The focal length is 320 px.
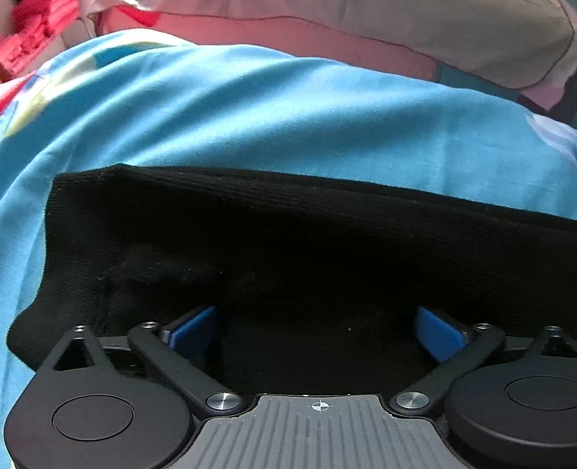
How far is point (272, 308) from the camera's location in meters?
0.147

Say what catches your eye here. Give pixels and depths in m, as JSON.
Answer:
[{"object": "blue flowered bedsheet", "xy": [263, 109], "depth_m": 0.202}, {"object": "black ribbed pants", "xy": [305, 239], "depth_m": 0.146}]

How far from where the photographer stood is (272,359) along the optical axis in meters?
0.142

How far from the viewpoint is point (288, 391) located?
0.135 meters

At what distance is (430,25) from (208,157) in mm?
545

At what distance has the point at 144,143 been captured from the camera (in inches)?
7.85

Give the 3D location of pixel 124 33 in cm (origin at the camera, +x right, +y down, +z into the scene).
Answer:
(-20.2, -23.6, 29.1)

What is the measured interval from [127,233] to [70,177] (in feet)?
0.199

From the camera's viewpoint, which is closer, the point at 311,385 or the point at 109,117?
the point at 311,385

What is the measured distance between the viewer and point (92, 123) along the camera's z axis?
0.676 feet

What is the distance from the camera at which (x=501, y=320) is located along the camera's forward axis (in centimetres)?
13.0

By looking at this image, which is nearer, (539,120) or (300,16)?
(539,120)

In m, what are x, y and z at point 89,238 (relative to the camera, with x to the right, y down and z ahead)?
(-0.117, 0.002, 0.161)

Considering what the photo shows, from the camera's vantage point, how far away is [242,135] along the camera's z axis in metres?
0.189

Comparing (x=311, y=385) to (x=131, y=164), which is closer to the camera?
(x=311, y=385)

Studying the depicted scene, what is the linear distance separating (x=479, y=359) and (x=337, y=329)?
0.078 m

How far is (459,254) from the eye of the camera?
0.139 meters

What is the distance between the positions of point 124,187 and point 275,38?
57.2cm
